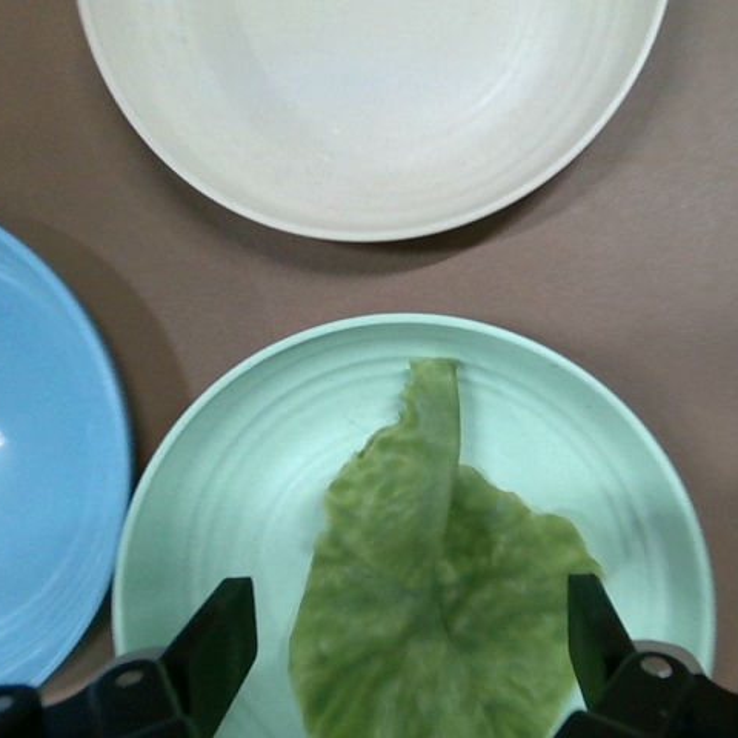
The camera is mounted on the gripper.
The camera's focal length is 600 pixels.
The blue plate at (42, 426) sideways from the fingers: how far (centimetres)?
left: 13.7
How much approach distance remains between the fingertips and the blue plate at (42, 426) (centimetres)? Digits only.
5.5
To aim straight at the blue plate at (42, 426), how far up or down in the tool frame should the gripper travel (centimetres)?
up: 3.4
